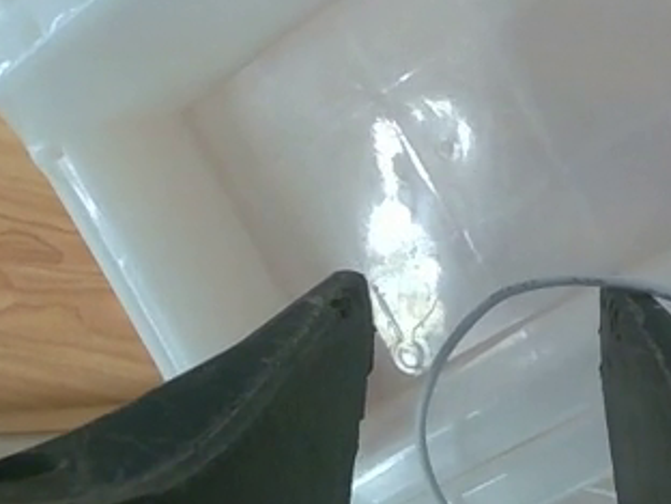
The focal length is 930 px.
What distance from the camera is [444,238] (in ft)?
0.798

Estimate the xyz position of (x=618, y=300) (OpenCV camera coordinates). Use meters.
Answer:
(0.038, 0.007, 0.122)

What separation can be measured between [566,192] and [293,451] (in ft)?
0.478

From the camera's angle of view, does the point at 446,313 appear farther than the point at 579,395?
Yes

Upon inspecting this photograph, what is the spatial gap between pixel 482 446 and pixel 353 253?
0.103 meters

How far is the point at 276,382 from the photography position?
100 millimetres

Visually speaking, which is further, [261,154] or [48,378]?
[48,378]

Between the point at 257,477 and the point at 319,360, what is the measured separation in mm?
24

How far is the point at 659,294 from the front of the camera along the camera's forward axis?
14.6 cm

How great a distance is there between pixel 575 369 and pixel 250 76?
0.468 feet

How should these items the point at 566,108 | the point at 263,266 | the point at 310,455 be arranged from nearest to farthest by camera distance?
the point at 310,455 → the point at 566,108 → the point at 263,266

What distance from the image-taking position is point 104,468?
0.078 m

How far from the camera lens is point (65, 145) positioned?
242 millimetres

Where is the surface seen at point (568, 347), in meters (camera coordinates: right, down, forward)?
(0.040, 0.017, 0.156)

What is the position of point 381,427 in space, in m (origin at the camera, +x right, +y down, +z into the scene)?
(0.010, 0.034, 0.183)

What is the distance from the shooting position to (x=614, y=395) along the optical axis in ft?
0.389

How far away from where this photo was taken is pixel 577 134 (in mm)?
220

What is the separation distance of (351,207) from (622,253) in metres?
0.075

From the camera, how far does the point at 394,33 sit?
23.8 centimetres

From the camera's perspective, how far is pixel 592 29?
213 mm

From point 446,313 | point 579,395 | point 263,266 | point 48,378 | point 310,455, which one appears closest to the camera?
point 310,455

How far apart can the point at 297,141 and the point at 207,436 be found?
179 mm

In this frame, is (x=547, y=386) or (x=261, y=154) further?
(x=261, y=154)
